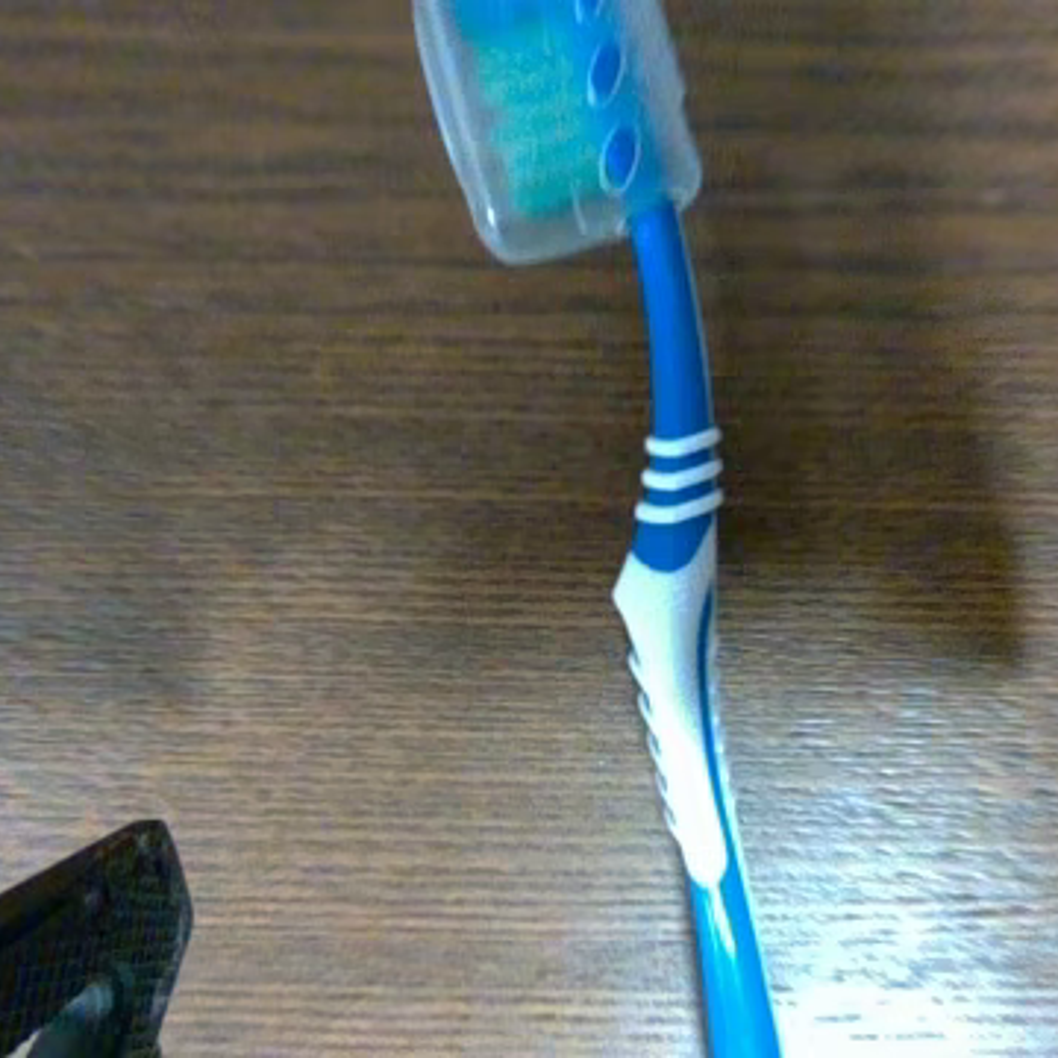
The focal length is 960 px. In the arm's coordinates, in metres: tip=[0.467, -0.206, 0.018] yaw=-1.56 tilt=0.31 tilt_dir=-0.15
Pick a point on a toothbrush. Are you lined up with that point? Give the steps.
Toothbrush: at (553, 77)
Where the gripper would land: (630, 782)
Gap right in the image ≈ -0.008 m
Gap up in the image ≈ 0.078 m
Image right, in the arm's axes = (cos(yaw), sin(yaw)) = (cos(-1.56), sin(-1.56)) = (0.011, -1.000)
Image up, in the arm's axes = (-sin(yaw), cos(yaw)) = (1.000, 0.011)
Move = gap right * image right + gap up * image up = -0.008 * (0.011, -1.000) + 0.078 * (1.000, 0.011) = (0.078, 0.009) m
Target = tip + move = (0.467, -0.206) + (0.078, 0.009) = (0.545, -0.197) m
Distance to move = sqrt(0.078^2 + 0.009^2) = 0.079 m
Lined up (within 0.02 m)? 0.079 >= 0.02, so no
